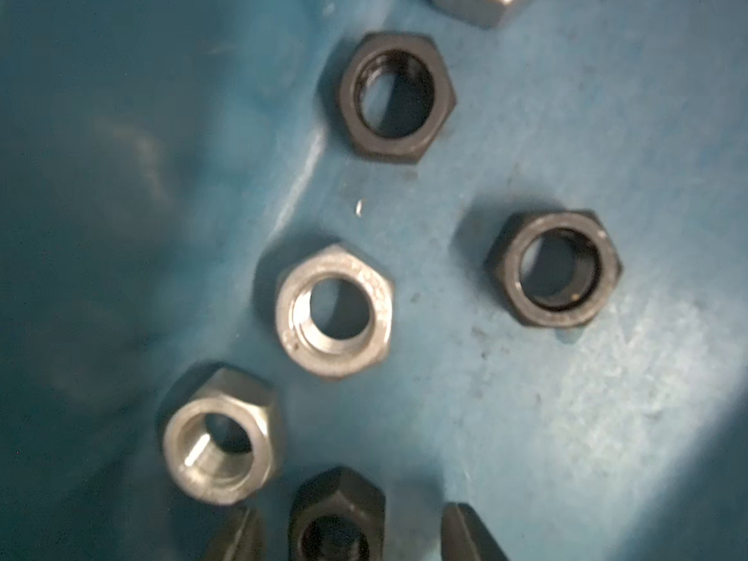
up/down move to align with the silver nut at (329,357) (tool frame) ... up 33 millimeters
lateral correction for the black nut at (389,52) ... right 10 millimeters
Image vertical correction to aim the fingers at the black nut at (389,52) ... up
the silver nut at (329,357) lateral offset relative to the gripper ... left 1 millimeter
